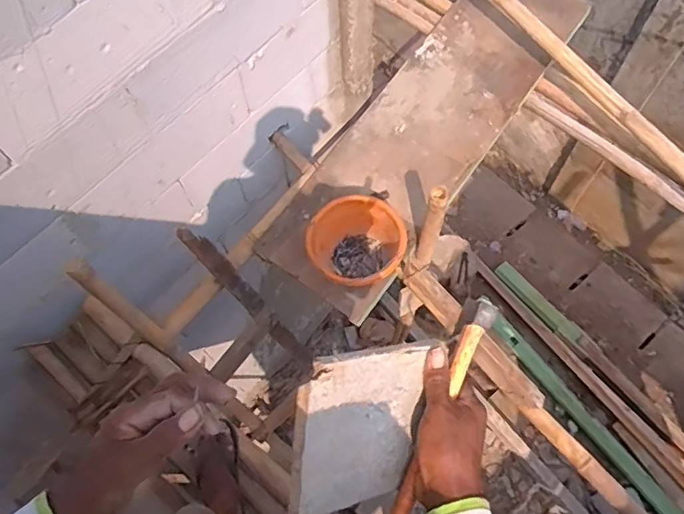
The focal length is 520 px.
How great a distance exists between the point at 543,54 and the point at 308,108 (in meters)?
0.87

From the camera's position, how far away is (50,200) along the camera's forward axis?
4.361 ft

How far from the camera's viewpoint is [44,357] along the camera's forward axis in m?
1.56

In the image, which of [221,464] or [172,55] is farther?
[172,55]

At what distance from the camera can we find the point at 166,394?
418 millimetres

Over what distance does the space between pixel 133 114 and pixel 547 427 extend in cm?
139.2

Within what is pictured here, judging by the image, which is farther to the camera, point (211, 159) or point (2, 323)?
point (211, 159)

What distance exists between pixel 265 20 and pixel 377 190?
2.018 feet

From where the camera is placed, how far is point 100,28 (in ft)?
3.77

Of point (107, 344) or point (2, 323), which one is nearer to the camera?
point (2, 323)

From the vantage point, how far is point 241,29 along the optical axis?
149.5 cm

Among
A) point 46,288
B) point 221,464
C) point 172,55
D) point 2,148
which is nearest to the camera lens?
point 221,464

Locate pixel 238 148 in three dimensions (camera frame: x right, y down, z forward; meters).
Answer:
(-0.364, -0.380, 1.835)

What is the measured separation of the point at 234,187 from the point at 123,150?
0.59 m

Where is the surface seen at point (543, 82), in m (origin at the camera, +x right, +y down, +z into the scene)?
(0.690, -0.597, 1.789)

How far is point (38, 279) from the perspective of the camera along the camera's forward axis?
4.762 ft

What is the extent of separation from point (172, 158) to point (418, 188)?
78.2cm

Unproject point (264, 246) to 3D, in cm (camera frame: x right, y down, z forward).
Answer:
(-25.0, -3.5, 168.3)

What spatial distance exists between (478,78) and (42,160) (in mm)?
1383

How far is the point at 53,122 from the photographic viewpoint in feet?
3.94

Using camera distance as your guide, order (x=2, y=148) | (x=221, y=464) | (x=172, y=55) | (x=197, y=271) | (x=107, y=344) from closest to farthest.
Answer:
(x=221, y=464) → (x=2, y=148) → (x=172, y=55) → (x=107, y=344) → (x=197, y=271)

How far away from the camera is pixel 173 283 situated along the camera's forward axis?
76.20 inches

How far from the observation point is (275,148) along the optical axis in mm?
2038
